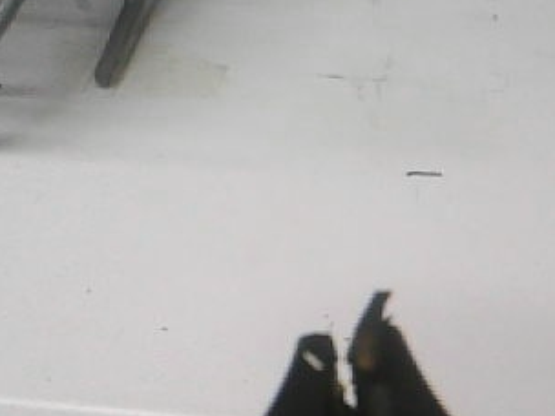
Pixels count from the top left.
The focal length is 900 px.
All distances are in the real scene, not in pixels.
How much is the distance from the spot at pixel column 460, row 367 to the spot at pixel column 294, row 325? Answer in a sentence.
It's about 5.8cm.
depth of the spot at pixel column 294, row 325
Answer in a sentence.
It's 31.6cm away.
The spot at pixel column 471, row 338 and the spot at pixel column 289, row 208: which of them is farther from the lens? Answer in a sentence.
The farther one is the spot at pixel column 289, row 208.
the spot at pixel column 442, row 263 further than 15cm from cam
Yes.
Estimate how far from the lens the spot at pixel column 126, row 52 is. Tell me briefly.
Roughly 44.3cm.
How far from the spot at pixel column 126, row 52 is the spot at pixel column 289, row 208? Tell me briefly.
Roughly 13.7cm.
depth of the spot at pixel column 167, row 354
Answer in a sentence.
The spot at pixel column 167, row 354 sits about 30.6cm away.
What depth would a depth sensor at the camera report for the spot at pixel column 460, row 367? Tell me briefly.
Maybe 30.2cm.
